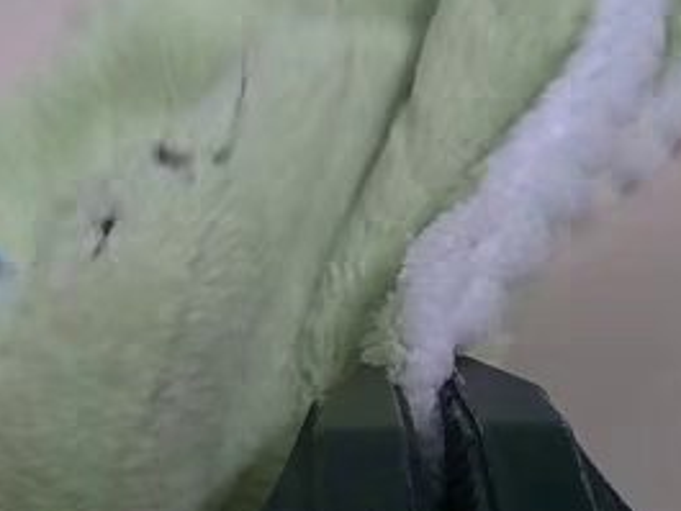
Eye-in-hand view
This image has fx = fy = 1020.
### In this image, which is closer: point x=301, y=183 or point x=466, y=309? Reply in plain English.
Weighing point x=301, y=183 against point x=466, y=309 for camera distance, the nearer is point x=466, y=309.

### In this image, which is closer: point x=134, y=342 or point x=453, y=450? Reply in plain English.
Weighing point x=134, y=342 against point x=453, y=450 for camera distance, the nearer is point x=453, y=450.

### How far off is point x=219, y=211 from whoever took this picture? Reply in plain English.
The depth of point x=219, y=211 is 11.9 cm.

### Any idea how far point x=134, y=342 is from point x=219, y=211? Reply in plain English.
Going straight from point x=134, y=342 to point x=219, y=211 covers 2.1 cm.

